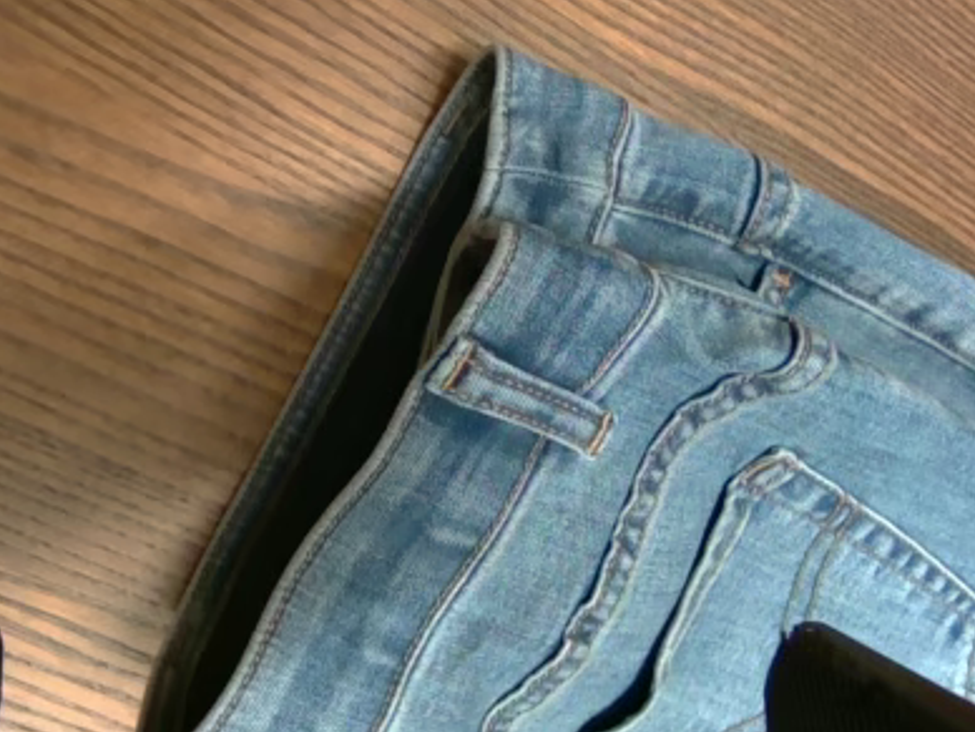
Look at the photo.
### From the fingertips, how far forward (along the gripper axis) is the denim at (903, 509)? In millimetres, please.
Along where the gripper points, the separation between its tips and the denim at (903, 509) is 131 mm.

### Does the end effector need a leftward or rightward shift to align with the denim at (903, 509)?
Relative to my fingers, the denim at (903, 509) is on my right.

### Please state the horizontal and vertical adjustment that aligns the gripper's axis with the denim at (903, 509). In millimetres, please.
To center the denim at (903, 509) on the tool axis, the gripper moves 156 mm to the right and 76 mm down.

